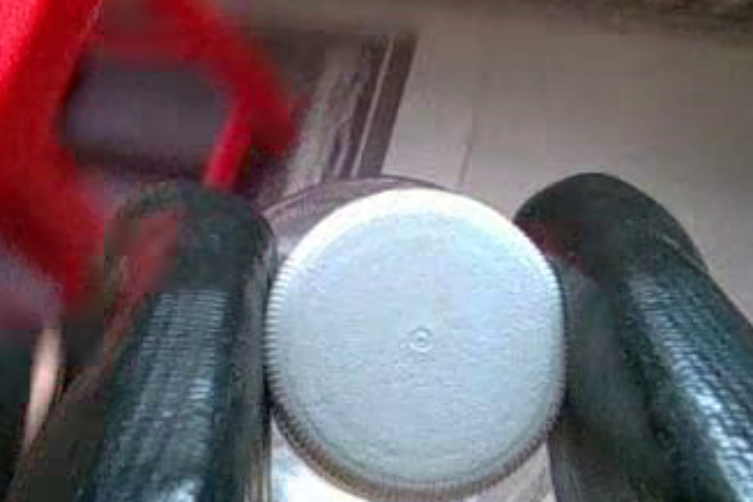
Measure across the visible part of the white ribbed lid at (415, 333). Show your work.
Real size ≈ 2.8 cm
Edges: (415, 189), (415, 498)
Size in pixels = 498 - 189 = 309 px
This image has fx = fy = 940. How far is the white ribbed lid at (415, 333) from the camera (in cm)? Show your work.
Distance = focal length · real size / size in pixels = 940 · 2.8 / 309 = 8.5 cm
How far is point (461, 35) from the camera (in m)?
1.06
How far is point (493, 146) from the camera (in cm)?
99.0
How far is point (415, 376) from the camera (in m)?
0.08
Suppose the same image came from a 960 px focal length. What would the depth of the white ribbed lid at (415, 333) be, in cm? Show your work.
Distance = focal length · real size / size in pixels = 960 · 2.8 / 309 = 8.7 cm
